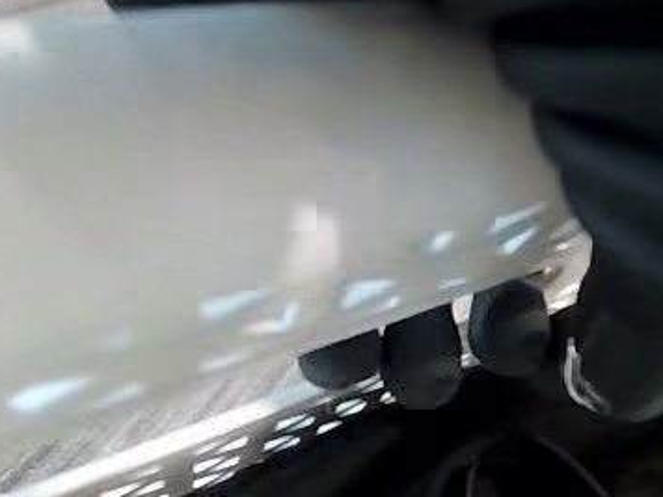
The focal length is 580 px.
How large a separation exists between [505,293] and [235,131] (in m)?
0.059

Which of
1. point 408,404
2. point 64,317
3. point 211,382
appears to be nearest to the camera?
point 64,317

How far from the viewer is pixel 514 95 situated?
2.74 inches

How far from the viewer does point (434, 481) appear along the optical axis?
0.128m

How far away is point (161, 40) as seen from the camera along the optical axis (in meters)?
0.060

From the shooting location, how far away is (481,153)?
73 mm

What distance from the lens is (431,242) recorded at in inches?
3.05

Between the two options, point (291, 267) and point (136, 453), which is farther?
point (136, 453)

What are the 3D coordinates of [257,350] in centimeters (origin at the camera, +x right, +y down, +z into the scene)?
(-1.0, 1.4, 7.6)

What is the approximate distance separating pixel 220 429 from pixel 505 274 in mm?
59

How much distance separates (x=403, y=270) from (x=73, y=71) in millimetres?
44

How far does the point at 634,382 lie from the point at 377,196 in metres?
0.051

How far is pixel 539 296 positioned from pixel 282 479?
2.97 inches

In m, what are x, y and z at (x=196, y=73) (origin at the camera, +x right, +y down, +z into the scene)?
(-0.013, -0.017, 0.061)

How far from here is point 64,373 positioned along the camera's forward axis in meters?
0.064

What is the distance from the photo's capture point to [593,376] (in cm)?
9.2

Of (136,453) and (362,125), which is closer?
(362,125)

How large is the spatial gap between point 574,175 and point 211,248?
0.042 metres

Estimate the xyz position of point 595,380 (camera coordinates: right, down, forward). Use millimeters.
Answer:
(44, 22, 92)

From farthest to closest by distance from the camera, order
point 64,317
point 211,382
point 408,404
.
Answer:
point 408,404 > point 211,382 > point 64,317

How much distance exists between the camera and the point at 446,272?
3.29 inches

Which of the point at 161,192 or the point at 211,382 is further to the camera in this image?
the point at 211,382

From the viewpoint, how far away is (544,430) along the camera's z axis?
153 millimetres
